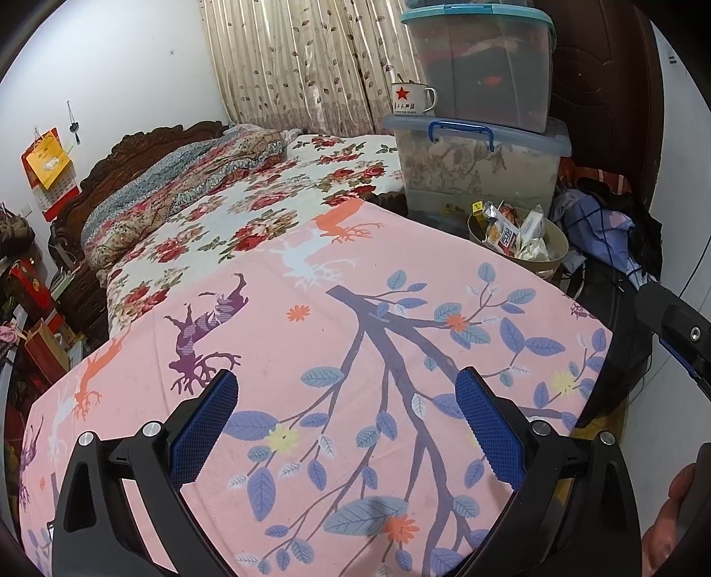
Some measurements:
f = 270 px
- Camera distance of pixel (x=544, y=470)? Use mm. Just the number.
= 44
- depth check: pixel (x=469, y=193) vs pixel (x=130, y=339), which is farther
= pixel (x=469, y=193)
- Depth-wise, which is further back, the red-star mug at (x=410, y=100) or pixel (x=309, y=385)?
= red-star mug at (x=410, y=100)
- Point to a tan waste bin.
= (x=544, y=266)
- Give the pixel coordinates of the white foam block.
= No white foam block visible.
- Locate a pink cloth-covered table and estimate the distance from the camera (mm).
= (x=310, y=346), 323 mm
